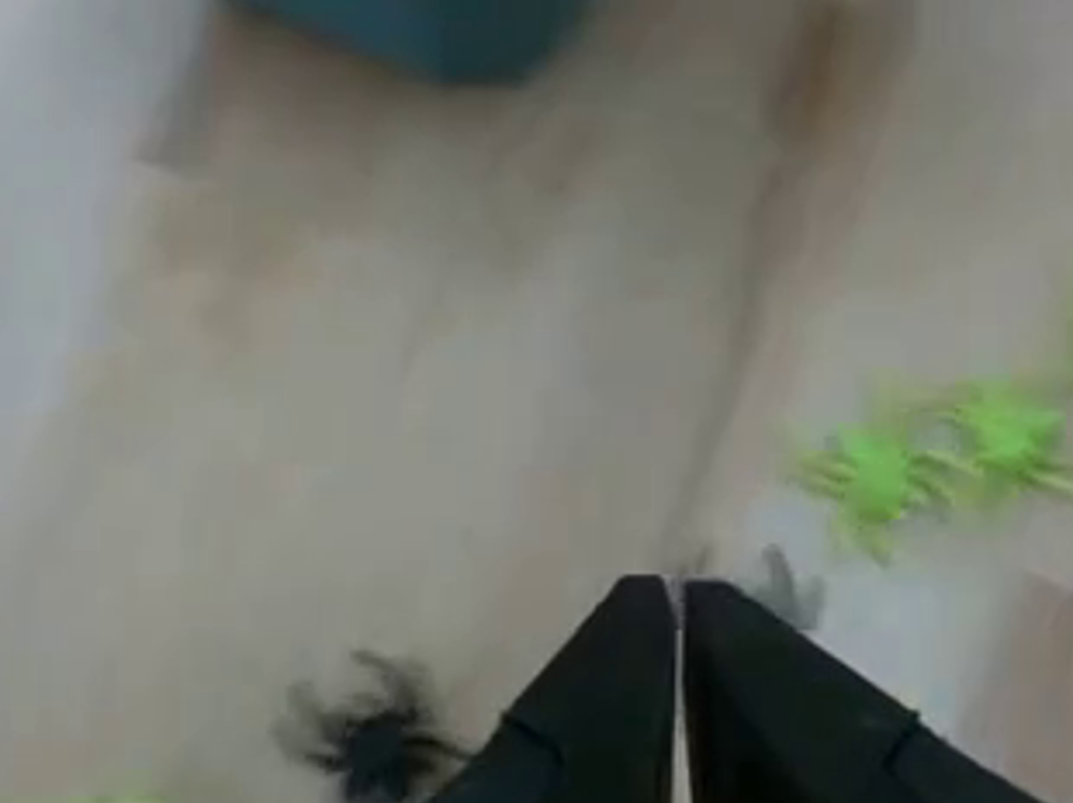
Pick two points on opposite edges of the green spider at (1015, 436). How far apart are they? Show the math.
Physical span ≈ 1.9 cm
Edges: (1012, 386), (1020, 490)
Apparent span = √((1020 - 1012)² + (490 - 386)²) = 104 px
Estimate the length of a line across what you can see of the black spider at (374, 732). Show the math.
Physical span ≈ 2.2 cm
Edges: (315, 767), (432, 699)
Apparent span = √((432 - 315)² + (767 - 699)²) = 135 px
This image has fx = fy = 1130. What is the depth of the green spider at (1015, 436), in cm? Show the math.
Distance from the camera = focal length · physical span / apparent span = 1130 · 1.9 / 104 = 20.6 cm
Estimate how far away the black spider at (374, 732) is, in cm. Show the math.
Distance from the camera = focal length · physical span / apparent span = 1130 · 2.2 / 135 = 18.4 cm
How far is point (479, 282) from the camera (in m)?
0.20
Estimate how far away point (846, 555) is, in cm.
19.3
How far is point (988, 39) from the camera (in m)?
0.22
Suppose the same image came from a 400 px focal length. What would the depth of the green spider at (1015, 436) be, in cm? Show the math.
Distance from the camera = focal length · physical span / apparent span = 400 · 1.9 / 104 = 7.3 cm
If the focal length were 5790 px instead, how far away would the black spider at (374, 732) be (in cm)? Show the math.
Distance from the camera = focal length · physical span / apparent span = 5790 · 2.2 / 135 = 94.4 cm
